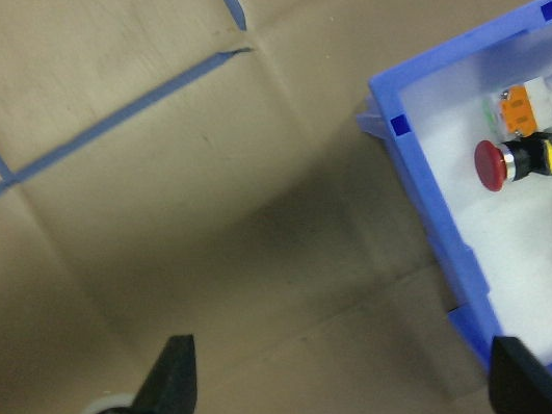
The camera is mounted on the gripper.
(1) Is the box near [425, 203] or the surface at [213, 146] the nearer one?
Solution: the box near [425, 203]
